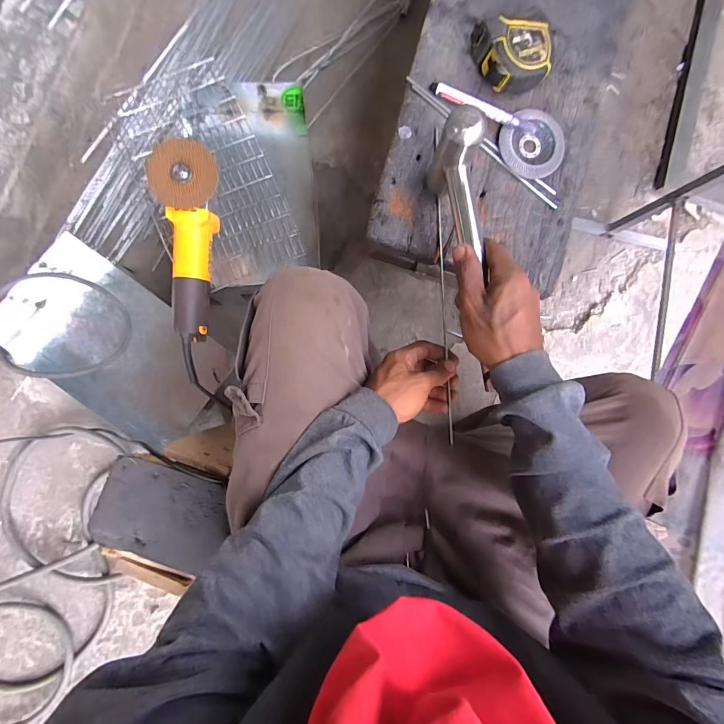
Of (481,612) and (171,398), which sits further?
(171,398)

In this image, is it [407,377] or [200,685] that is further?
[407,377]

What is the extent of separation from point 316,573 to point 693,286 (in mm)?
1094

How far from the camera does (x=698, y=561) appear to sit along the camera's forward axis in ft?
1.99

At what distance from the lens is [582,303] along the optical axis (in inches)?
34.95

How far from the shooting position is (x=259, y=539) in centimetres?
29.5

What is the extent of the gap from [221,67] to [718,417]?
1216 millimetres

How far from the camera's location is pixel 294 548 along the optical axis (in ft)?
0.96

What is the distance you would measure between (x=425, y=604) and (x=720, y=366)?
764mm

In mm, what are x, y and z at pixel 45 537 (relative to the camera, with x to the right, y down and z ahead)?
(-664, 368, 758)

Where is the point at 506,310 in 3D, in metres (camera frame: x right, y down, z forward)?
(0.123, -0.044, 0.308)

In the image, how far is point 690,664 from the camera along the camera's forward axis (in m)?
0.22

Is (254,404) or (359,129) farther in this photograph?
(359,129)

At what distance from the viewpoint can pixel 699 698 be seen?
0.684 ft

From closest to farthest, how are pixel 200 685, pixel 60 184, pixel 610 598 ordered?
1. pixel 200 685
2. pixel 610 598
3. pixel 60 184

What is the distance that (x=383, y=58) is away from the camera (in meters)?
0.81

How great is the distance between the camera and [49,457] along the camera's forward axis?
0.77 metres

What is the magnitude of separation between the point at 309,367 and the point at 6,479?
823 millimetres

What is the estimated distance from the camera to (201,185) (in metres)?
0.54

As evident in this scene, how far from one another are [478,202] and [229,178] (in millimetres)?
436

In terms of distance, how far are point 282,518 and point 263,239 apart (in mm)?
486

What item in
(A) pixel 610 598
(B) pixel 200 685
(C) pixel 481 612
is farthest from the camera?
(C) pixel 481 612

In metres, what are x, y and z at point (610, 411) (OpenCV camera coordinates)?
(0.260, 0.052, 0.377)
